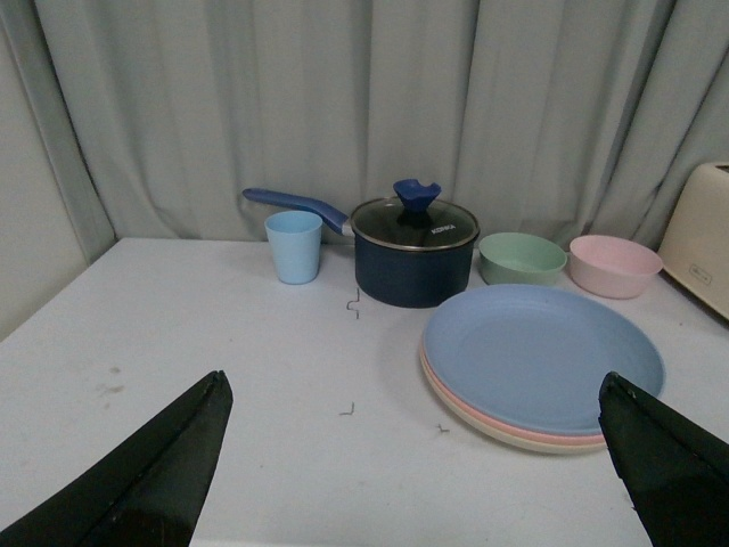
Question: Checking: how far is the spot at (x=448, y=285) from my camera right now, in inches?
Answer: Around 22.7 inches

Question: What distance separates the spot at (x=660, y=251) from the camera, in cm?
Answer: Around 67.1 centimeters

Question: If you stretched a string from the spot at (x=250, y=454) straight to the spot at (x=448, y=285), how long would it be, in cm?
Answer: Around 31.2 centimeters

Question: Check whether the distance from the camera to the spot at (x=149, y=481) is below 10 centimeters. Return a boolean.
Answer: True

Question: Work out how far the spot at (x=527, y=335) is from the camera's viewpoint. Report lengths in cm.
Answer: Around 51.4 centimeters

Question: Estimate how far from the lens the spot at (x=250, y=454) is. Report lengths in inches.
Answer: Around 15.3 inches

